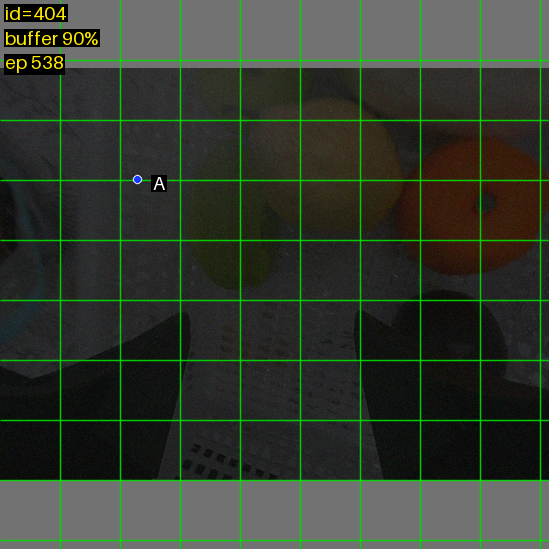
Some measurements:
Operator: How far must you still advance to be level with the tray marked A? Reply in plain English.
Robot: Still 8.8 centimetres.
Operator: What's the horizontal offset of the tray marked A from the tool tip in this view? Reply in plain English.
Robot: Approximately 7.9 centimetres to the left.
